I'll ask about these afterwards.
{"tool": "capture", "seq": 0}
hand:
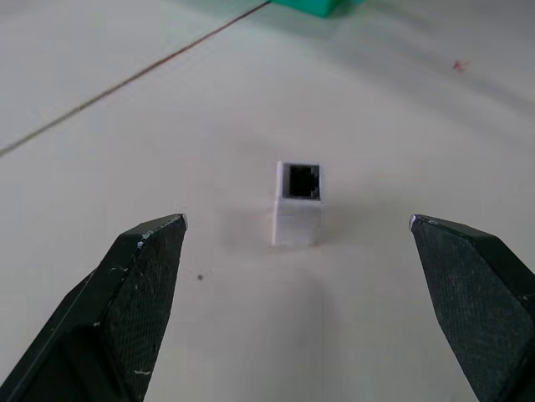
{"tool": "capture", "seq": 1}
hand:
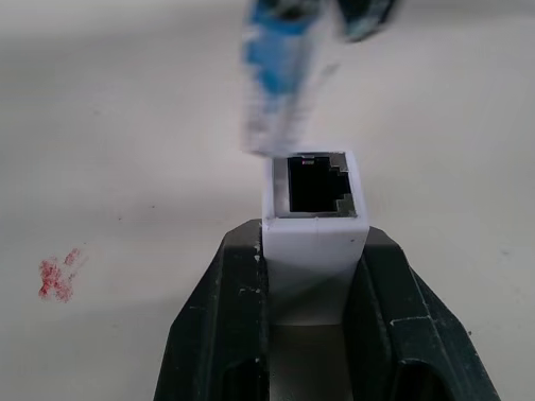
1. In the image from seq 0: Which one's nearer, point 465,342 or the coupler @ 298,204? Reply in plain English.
It's point 465,342.
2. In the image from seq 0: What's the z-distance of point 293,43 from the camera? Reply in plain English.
Close to 22.1 cm.
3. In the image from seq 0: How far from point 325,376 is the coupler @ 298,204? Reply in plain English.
Around 5.7 cm, point to point.
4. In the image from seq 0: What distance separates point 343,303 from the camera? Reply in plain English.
Point 343,303 sits about 12.3 cm away.
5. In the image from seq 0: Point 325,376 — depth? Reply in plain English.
Around 10.4 cm.
